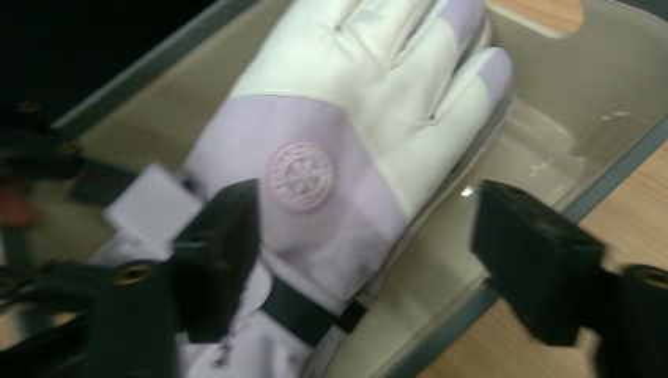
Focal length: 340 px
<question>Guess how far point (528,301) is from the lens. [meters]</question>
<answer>0.074 m</answer>
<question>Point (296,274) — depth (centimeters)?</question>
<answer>12.9 cm</answer>
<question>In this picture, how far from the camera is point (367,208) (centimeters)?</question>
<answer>14.2 cm</answer>
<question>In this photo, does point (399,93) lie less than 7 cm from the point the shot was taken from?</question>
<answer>No</answer>
